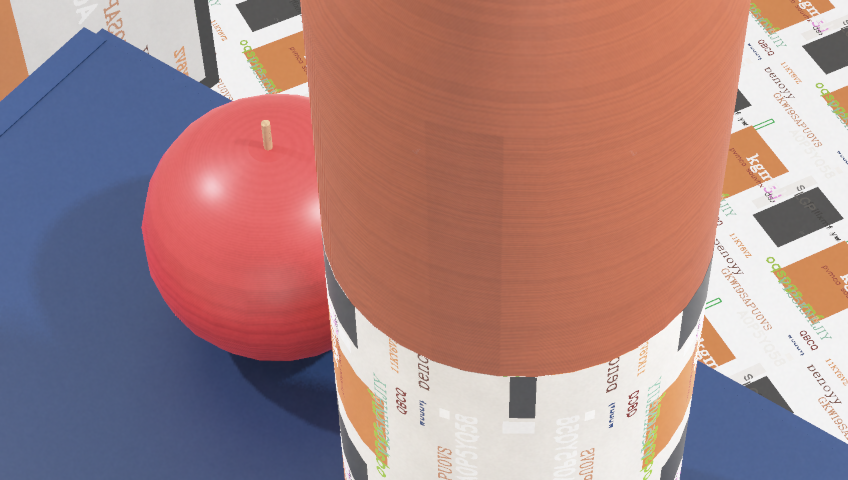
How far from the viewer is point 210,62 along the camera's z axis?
1080 mm

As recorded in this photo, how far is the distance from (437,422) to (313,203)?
134mm

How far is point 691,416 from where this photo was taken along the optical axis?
0.61 m

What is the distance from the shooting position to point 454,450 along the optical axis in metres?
0.46

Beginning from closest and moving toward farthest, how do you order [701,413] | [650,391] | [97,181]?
[650,391], [701,413], [97,181]

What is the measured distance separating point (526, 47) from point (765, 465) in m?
0.27

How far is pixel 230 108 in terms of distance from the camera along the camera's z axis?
1.969 ft

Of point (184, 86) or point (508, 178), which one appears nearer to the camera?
point (508, 178)

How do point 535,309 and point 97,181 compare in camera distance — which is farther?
point 97,181

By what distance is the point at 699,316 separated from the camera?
463mm

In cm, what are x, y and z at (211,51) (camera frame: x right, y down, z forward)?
(-11.0, -9.8, 107.5)

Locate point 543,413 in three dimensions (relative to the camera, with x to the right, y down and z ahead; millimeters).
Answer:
(26, 37, 447)

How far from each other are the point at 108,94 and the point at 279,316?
0.486 ft

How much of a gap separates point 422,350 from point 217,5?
2.04 m

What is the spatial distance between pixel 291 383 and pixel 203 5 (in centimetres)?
46.0

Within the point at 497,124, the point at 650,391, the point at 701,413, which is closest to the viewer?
the point at 497,124

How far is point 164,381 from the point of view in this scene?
2.045 feet

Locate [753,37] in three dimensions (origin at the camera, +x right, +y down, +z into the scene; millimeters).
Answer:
(380, -234, 2394)

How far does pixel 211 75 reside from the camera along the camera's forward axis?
42.80 inches

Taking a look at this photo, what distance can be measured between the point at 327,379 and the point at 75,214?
10.5 centimetres

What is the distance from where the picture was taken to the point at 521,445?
1.499 feet

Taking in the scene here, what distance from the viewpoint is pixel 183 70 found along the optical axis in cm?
106.5

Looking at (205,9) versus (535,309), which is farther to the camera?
(205,9)
